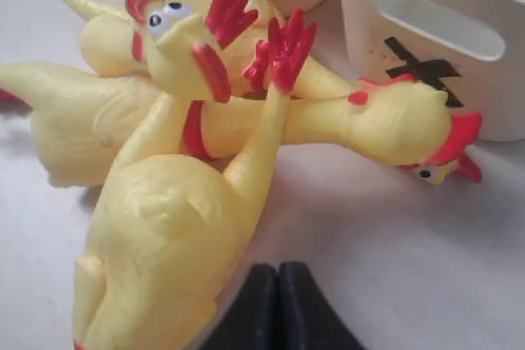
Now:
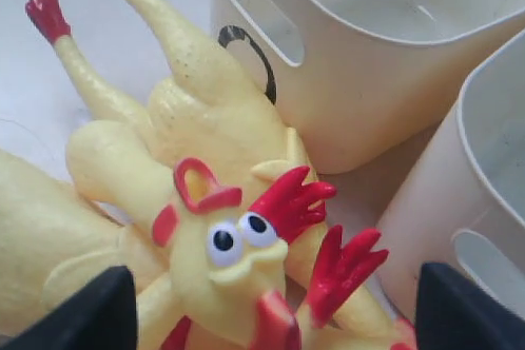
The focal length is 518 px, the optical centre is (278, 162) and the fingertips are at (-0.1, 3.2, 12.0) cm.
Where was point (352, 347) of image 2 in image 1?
[320, 105]
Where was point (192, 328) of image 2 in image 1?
[202, 122]
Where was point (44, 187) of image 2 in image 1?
[72, 72]
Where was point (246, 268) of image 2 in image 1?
[174, 31]
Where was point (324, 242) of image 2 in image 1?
[269, 35]
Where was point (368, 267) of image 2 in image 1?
[306, 40]
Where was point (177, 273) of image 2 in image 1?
[149, 65]
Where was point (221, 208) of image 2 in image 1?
[150, 4]
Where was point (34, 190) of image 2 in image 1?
[64, 75]
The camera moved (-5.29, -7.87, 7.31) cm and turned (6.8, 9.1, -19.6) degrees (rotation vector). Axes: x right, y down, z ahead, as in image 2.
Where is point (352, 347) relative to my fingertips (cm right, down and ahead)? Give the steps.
Match in image 1: (320, 105)
Lens distortion: small
Corrected for the turn = (320, 105) rotated by (-6.8, -9.1, 19.6) degrees = (245, 169)
Parallax in y = 169 - 347 = -178 px
Pixels from centre = 169 - 162 = 7 px
Depth = (focal length * move down - pixels from centre * move ahead) / parallax = (518 * (-7.87) - 7 * 7.31) / (-178) = (-4076.66 - 51.17) / (-178) = -4127.83 / (-178) = 23.2 cm
Right of the camera = (x - centre x) * depth / focal length = (352 - 278) * 23.2 / 518 = 3.3 cm
Down from the camera = (y - centre y) * depth / focal length = (347 - 162) * 23.2 / 518 = 8.3 cm
Offset = (right, down, depth) - fingertips = (3.3, 8.3, 23.2) - (-0.1, 3.2, 12.0) = (3.4, 5.1, 11.2) cm
Is that point where the fingertips would close? no
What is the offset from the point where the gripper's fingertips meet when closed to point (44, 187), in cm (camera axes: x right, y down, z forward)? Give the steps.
Match in image 1: (72, 72)
Lens distortion: small
Corrected for the turn = (72, 72) rotated by (-6.8, -9.1, 19.6) degrees = (12, 48)
Parallax in y = 48 - 187 = -139 px
Pixels from centre = 48 - 162 = -114 px
Depth = (focal length * move down - pixels from centre * move ahead) / parallax = (518 * (-7.87) - (-114) * 7.31) / (-139) = (-4076.66 - (-833.34)) / (-139) = -3243.32 / (-139) = 23.3 cm
Right of the camera ~ -10.4 cm
Down from the camera ~ 1.1 cm
Offset = (right, down, depth) - fingertips = (-10.4, 1.1, 23.3) - (-0.1, 3.2, 12.0) = (-10.3, -2.1, 11.3) cm
Is that point where the fingertips would close? no
